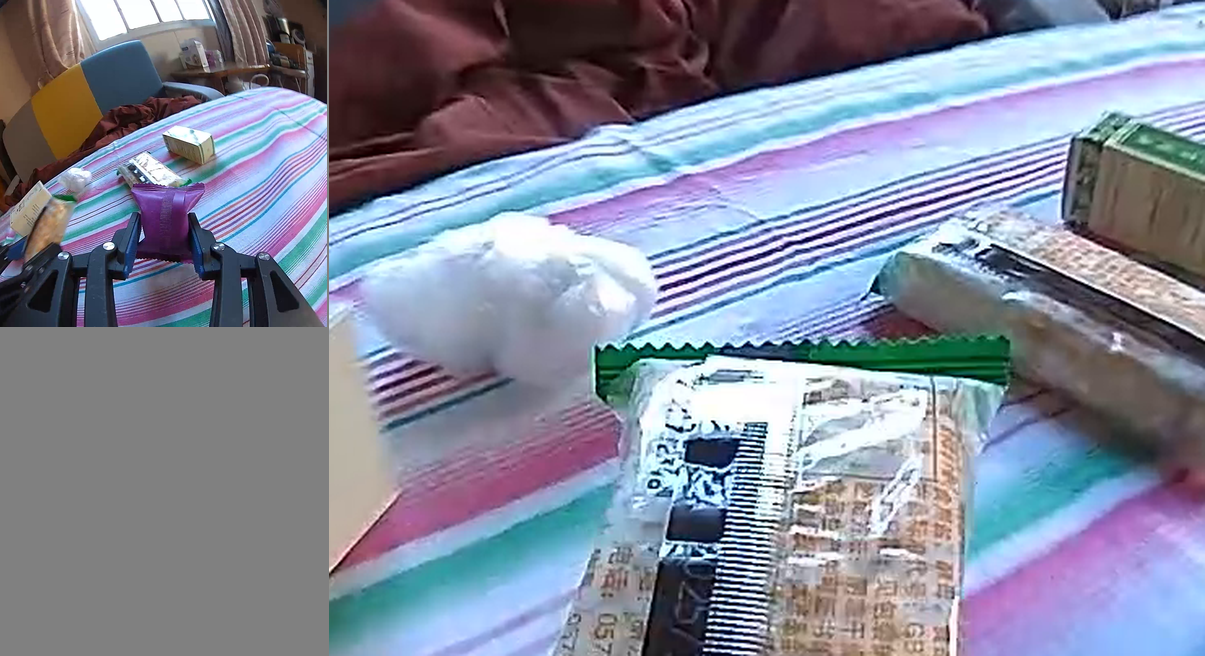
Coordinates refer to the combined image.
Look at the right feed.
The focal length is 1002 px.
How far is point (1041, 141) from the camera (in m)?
0.34
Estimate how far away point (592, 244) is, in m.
0.23
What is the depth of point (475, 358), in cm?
23.1
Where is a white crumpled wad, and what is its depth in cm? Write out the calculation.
Location: (510, 286)
Edge pixels: (480, 377), (533, 215)
Size in the image = √((533 − 480)² + (377 − 215)²) = 170 px
Actual size ≈ 4.1 cm
Distance = focal length × actual size ÷ size in the image = 1002 × 4.1 ÷ 170 = 24.2 cm
